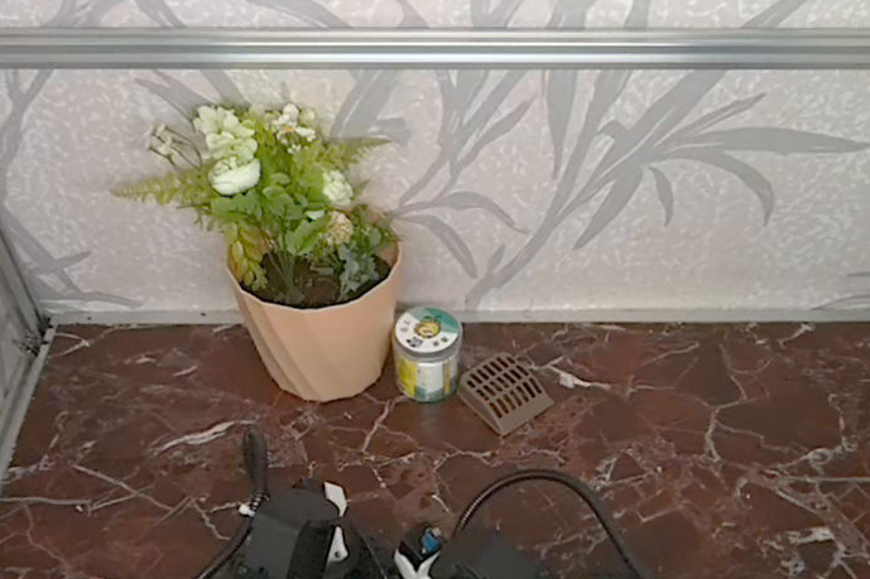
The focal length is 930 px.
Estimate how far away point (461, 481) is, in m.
1.075
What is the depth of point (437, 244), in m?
1.186
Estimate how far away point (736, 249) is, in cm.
120.1
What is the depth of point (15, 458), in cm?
108.8
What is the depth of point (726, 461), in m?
1.088
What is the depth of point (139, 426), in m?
1.125
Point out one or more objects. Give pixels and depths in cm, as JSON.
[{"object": "yellow green tin can", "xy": [427, 341], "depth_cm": 109.2}, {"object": "brown slotted plastic piece", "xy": [504, 392], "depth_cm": 112.4}, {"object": "terracotta pot with plant", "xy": [313, 270], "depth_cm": 105.9}]
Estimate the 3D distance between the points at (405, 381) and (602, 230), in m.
0.319
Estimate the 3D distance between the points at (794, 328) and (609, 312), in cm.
24.3
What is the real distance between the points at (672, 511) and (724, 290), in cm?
36.1
